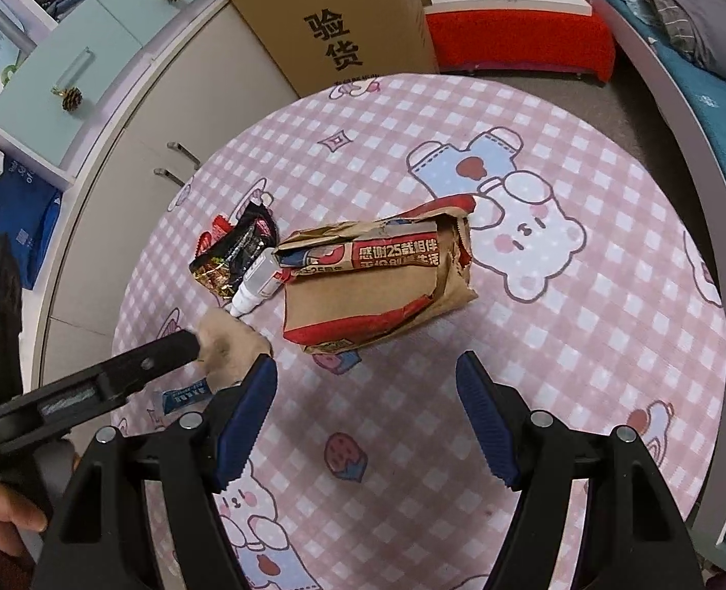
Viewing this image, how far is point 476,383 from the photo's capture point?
0.097m

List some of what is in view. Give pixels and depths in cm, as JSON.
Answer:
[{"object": "tan sock", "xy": [227, 342], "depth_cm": 20.3}, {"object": "round pink checked table", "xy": [596, 329], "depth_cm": 14.3}, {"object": "white spray bottle", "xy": [257, 283], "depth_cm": 20.7}, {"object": "blue wrapper", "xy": [185, 398], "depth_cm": 21.1}, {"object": "tall cardboard box", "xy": [334, 26], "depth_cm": 63.2}]

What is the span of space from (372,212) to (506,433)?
0.572ft

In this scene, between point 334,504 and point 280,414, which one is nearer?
point 334,504

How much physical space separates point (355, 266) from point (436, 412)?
0.302 ft

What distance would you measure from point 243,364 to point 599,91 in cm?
156.0

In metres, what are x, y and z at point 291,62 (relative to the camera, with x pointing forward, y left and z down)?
(0.774, 0.227, -0.717)

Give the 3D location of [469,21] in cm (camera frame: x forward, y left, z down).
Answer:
(77.6, -38.5, -98.6)

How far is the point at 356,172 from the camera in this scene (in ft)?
0.755

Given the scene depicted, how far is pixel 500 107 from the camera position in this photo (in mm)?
202

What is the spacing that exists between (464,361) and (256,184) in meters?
0.241

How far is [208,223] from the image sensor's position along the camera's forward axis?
0.278 m

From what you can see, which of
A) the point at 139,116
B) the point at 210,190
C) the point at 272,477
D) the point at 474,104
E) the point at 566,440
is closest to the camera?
the point at 566,440

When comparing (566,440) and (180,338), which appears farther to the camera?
(180,338)

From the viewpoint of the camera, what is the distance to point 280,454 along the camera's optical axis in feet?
0.621

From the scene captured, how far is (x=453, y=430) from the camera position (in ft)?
0.522

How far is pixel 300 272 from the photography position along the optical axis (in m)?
0.166

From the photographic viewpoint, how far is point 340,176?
23.4cm
